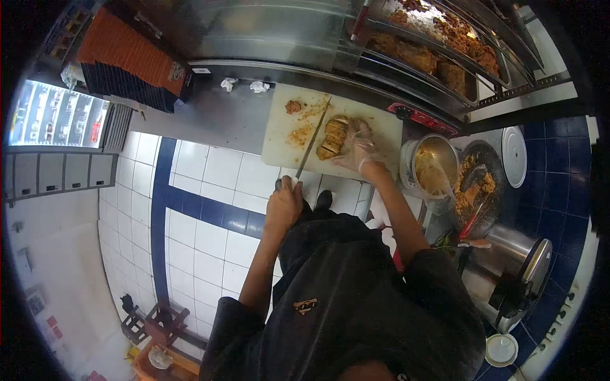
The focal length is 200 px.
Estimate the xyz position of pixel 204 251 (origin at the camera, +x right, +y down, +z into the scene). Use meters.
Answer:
(-0.847, 0.517, 1.414)

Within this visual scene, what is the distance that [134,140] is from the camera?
1281 mm

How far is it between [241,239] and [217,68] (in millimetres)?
1219

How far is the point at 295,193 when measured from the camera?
17.98 inches

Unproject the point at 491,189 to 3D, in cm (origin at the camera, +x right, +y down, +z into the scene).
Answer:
(67.6, -0.1, 47.2)

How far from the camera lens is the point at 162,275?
1.463m

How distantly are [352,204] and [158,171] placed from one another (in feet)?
5.347

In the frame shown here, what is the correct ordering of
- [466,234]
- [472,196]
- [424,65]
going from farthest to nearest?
[472,196] > [466,234] > [424,65]

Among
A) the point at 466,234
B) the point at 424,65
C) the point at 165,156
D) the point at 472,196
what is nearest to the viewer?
the point at 424,65

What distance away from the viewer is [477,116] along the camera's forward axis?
1.232 ft

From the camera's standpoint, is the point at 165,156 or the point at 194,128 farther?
the point at 165,156

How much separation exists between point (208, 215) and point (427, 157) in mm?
1462

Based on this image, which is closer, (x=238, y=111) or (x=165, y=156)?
(x=238, y=111)

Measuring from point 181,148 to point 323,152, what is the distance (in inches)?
54.48

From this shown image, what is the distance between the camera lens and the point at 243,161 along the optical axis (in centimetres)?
135.5

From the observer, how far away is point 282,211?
42.4 cm

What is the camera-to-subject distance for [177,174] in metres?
1.359

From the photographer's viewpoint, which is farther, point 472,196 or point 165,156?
point 165,156

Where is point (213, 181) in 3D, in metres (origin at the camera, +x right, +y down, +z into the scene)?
(-0.705, -0.056, 1.377)

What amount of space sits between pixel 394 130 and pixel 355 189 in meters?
0.936

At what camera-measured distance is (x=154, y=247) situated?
55.62 inches

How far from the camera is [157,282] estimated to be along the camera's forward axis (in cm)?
147.0

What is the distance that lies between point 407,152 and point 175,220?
1681 mm
